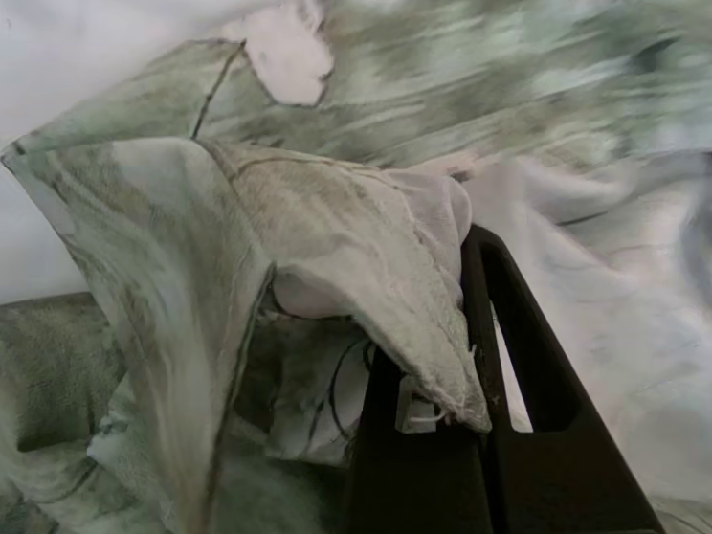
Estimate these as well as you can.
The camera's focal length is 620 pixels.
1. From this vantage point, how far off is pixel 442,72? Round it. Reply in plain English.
Looks like 20 cm.
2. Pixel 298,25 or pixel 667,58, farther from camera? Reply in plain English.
My answer is pixel 667,58.
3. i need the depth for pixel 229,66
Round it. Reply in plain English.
I'd say 18 cm.
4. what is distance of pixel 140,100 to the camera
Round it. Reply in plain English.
Maybe 17 cm.
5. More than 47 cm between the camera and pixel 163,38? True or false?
false
